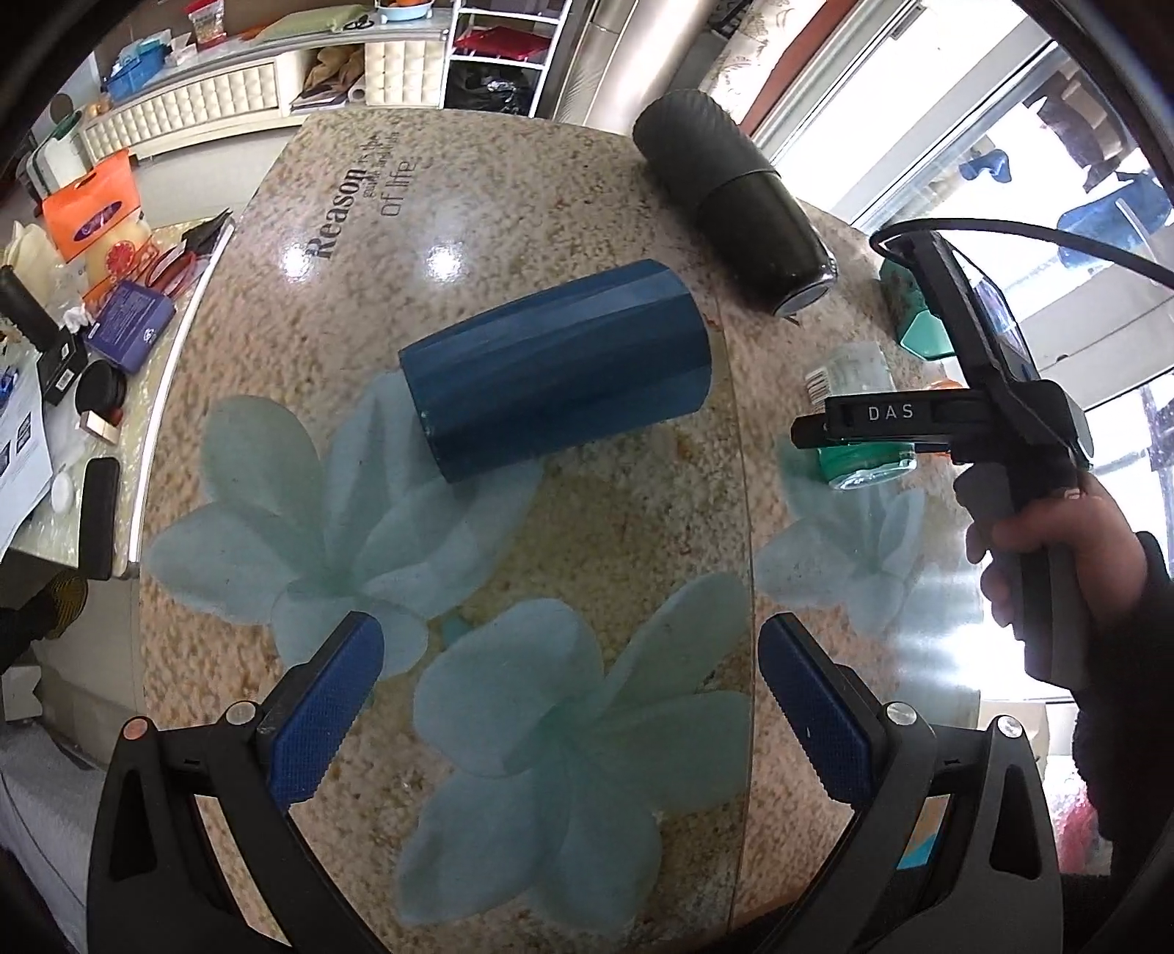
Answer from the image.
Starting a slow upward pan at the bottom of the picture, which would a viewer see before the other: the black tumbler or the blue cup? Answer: the blue cup
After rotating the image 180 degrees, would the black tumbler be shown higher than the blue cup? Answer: no
